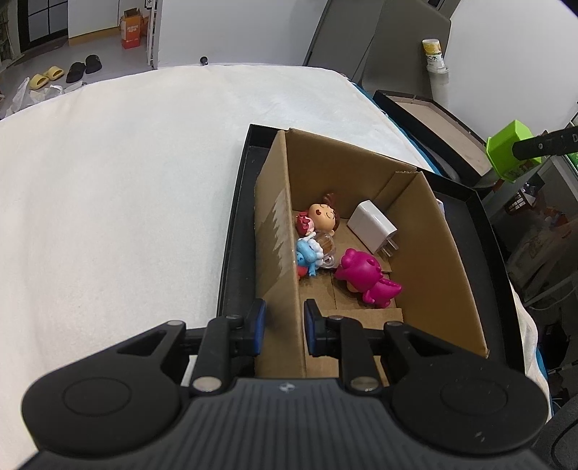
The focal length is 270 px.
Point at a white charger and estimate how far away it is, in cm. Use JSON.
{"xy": [368, 222], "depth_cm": 27.4}
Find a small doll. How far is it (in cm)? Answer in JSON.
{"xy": [322, 217], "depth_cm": 25.6}
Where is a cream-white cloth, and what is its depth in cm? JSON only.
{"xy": [119, 173], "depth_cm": 26.7}
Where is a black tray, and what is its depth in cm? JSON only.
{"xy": [470, 227], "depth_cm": 39.7}
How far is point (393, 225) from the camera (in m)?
0.269
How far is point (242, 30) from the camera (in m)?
1.132
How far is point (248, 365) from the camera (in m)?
0.182
